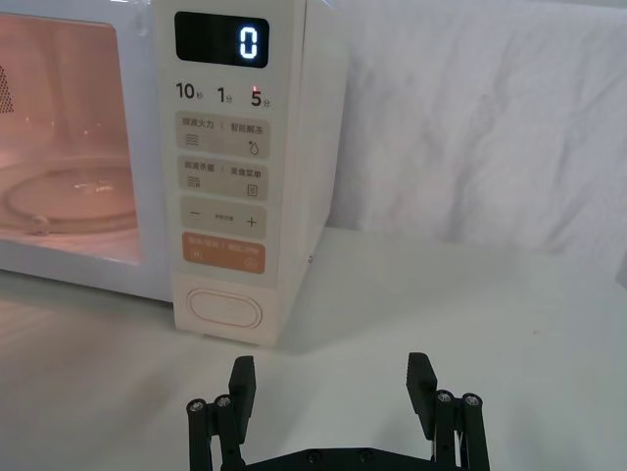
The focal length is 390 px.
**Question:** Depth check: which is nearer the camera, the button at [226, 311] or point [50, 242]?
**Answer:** the button at [226, 311]

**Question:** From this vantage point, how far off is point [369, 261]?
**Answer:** around 45.3 cm

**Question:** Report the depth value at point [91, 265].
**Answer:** around 32.0 cm

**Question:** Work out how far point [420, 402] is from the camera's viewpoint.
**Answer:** around 15.4 cm

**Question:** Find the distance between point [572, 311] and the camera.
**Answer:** around 39.6 cm

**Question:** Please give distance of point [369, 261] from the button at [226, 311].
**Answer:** around 21.7 cm

